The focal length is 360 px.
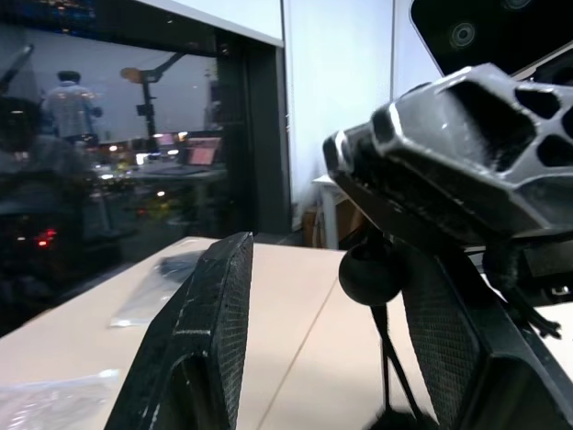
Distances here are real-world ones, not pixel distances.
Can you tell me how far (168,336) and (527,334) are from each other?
6.2 centimetres

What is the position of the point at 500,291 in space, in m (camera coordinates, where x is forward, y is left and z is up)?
(0.071, -0.042, -0.015)

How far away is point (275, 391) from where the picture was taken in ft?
1.219

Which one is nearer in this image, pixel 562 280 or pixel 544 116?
pixel 544 116

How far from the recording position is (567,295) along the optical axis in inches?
3.40

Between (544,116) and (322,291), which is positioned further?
(322,291)

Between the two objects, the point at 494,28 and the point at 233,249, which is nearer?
the point at 233,249

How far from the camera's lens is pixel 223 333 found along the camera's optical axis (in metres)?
0.066

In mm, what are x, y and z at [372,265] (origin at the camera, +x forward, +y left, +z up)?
(95, -22, -13)

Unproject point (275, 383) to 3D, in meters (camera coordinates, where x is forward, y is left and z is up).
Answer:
(0.383, 0.011, -0.178)

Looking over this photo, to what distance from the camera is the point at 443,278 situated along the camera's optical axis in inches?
2.80

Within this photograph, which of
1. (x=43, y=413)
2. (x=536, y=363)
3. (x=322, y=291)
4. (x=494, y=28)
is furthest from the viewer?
(x=322, y=291)

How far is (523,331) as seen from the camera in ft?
0.204

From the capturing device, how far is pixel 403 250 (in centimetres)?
9.5

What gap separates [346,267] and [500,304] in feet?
0.130

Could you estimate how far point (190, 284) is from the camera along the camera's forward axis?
7.3 cm

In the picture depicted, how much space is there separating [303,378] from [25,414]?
277 mm

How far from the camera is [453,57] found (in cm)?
12.3

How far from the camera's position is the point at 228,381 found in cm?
6.7

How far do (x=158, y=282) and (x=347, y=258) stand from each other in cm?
58.9

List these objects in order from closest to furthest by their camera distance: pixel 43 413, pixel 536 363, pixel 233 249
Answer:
pixel 536 363 → pixel 233 249 → pixel 43 413

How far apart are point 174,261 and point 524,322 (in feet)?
2.214

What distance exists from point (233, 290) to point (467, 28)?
0.111 meters
